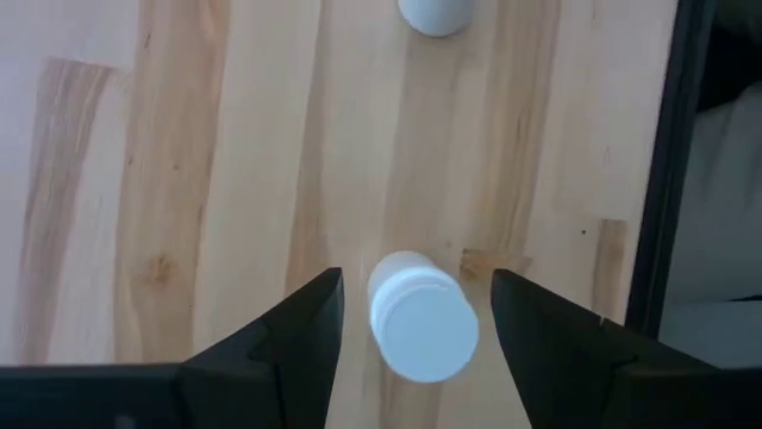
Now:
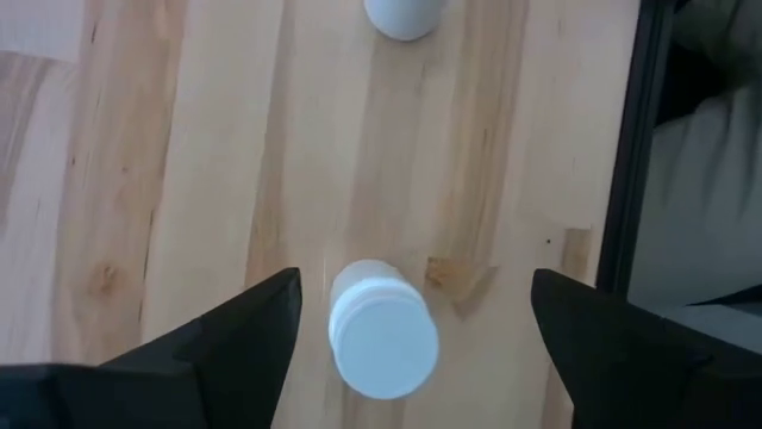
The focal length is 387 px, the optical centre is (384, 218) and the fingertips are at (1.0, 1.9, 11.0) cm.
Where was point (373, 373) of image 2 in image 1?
[416, 357]
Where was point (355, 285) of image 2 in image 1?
[393, 276]
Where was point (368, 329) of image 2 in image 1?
[409, 316]
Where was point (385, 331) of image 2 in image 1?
[425, 319]
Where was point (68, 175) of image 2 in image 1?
[126, 173]
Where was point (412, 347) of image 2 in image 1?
[452, 333]
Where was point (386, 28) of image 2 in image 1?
[419, 25]
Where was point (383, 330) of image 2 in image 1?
[424, 318]
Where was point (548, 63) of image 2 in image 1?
[582, 55]
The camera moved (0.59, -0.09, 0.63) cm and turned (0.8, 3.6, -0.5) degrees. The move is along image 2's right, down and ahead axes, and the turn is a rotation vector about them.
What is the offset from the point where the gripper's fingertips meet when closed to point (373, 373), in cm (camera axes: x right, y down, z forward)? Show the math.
Same point in image 1: (416, 357)
Lens distortion: small
Corrected for the turn = (416, 357) rotated by (-0.8, -3.6, 0.5) degrees = (390, 363)
Disparity in x = 390 - 373 = 17 px
Pixels from centre = 390 - 384 = 6 px
Depth = (focal length * move right - pixels from centre * move ahead) / disparity = (387 * 0.59 - 6 * 0.63) / 17 = (228.33 - 3.78) / 17 = 224.55 / 17 = 13.2 cm
Right of the camera = (x - centre x) * depth / focal length = (373 - 384) * 13.2 / 387 = -0.4 cm
Down from the camera = (y - centre y) * depth / focal length = (373 - 218) * 13.2 / 387 = 5.3 cm
Offset = (right, down, depth) - fingertips = (-0.4, 5.3, 13.2) - (1.0, 1.9, 11.0) = (-1.4, 3.4, 2.2) cm
Between the fingers? no
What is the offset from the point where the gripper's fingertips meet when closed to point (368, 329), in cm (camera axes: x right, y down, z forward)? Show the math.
Same point in image 1: (409, 316)
Lens distortion: small
Corrected for the turn = (409, 316) rotated by (-0.8, -3.6, 0.5) degrees = (384, 322)
Disparity in x = 384 - 368 = 16 px
Pixels from centre = 384 - 384 = 0 px
Depth = (focal length * move right - pixels from centre * move ahead) / disparity = (387 * 0.59 - 0 * 0.63) / 16 = (228.33 - 0) / 16 = 228.33 / 16 = 14.3 cm
Right of the camera = (x - centre x) * depth / focal length = (368 - 384) * 14.3 / 387 = -0.6 cm
Down from the camera = (y - centre y) * depth / focal length = (329 - 218) * 14.3 / 387 = 4.1 cm
Offset = (right, down, depth) - fingertips = (-0.6, 4.1, 14.3) - (1.0, 1.9, 11.0) = (-1.6, 2.2, 3.3) cm
Between the fingers? no
